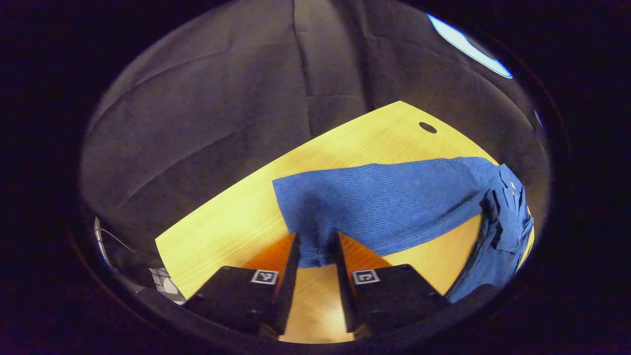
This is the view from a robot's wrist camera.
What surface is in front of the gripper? It is a light, yellowish wood-look tabletop.
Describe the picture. A fisheye view shows a two-fingered gripper with orange fingers over a blue garment on a light wood-look table, with dark fabric behind it.
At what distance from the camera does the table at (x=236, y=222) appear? roughly 16.9 centimetres
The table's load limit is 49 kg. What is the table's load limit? 49 kg
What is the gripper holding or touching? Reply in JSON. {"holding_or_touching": "edge of a blue garment, between or at the fingertips"}
